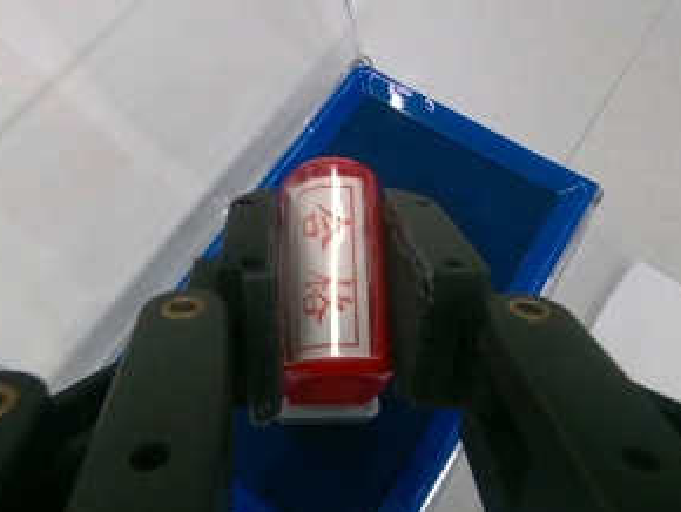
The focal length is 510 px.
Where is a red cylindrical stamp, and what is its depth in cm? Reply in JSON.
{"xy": [332, 299], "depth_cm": 10.0}
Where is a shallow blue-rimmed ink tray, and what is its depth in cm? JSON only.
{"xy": [332, 482], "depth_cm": 12.1}
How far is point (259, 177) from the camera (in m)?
0.170
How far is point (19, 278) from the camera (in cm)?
15.7
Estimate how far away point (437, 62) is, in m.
0.185
